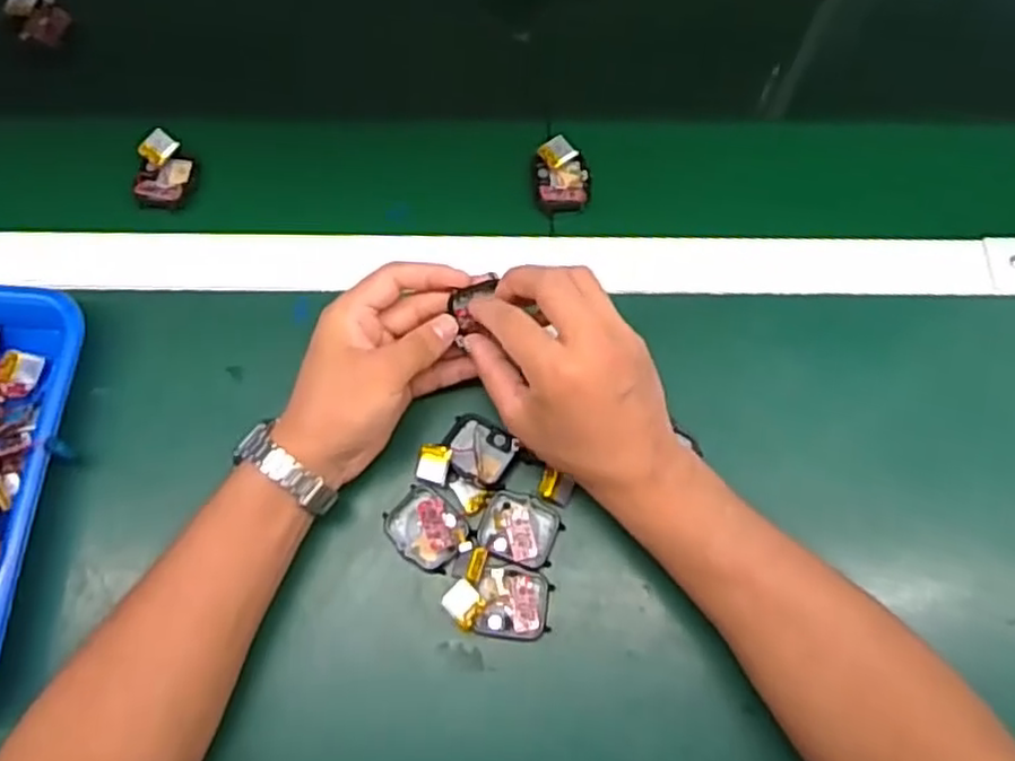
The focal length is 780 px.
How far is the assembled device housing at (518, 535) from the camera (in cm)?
45.9
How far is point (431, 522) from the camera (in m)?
0.452
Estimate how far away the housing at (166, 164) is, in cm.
53.8
